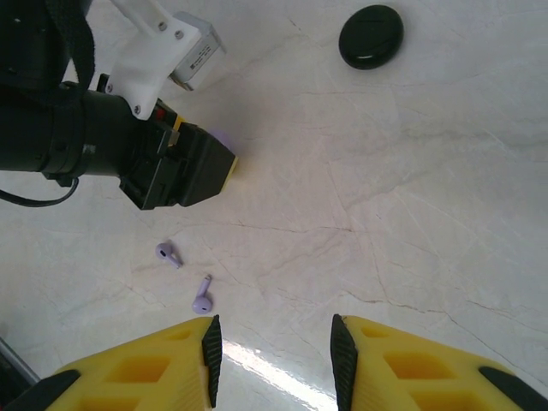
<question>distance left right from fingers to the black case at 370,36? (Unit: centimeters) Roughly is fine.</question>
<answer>right by 7</answer>
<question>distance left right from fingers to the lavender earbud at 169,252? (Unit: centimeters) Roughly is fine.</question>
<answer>left by 10</answer>
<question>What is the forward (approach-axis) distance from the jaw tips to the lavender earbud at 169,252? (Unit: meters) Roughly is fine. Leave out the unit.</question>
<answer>0.20</answer>
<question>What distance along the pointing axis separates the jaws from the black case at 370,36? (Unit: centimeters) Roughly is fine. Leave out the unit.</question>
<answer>22</answer>
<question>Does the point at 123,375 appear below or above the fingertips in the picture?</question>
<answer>below</answer>
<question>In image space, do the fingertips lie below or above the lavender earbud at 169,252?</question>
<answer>below</answer>
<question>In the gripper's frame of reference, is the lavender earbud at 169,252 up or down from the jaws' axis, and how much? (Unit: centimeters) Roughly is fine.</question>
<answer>down by 11</answer>
